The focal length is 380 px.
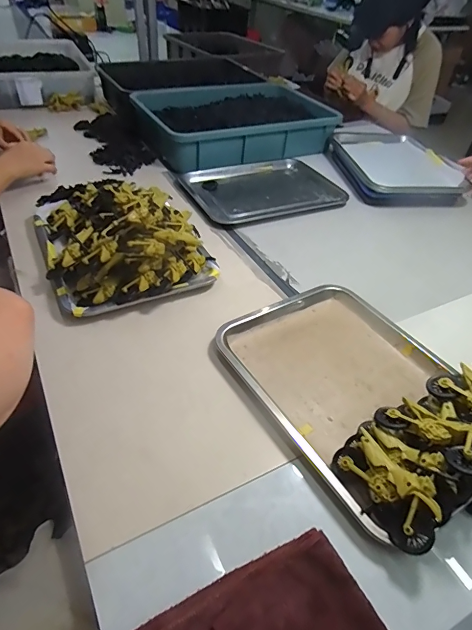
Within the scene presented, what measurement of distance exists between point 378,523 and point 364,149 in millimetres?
1043

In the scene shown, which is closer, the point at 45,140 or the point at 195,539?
the point at 195,539

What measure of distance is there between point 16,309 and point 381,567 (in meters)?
0.391

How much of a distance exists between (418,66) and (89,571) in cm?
171.8

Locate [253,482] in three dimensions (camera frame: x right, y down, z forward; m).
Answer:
(0.019, 0.185, 0.413)

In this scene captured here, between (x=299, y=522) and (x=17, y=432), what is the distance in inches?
35.35

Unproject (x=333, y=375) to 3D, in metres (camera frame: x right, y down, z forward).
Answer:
(0.136, 0.085, 0.534)

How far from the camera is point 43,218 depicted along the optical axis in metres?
0.770

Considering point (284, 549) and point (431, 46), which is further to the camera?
point (431, 46)

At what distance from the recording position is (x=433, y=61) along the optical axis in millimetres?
1398

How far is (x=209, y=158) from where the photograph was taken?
99.6 cm

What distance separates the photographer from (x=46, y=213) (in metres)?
0.771

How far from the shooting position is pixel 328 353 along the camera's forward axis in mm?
567

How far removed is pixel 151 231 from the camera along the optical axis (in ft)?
1.961

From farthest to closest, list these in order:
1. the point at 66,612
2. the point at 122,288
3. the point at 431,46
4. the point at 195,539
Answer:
the point at 431,46 → the point at 122,288 → the point at 66,612 → the point at 195,539

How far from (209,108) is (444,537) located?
4.060 feet

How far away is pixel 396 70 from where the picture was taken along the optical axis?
4.844 feet

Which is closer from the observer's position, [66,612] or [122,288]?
[66,612]

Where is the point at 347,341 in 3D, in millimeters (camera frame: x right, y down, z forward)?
(170, 41, 590)

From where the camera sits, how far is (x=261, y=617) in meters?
0.314

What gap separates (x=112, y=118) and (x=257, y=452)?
1113mm

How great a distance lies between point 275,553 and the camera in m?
0.353

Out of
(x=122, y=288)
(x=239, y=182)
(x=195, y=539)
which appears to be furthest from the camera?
(x=239, y=182)
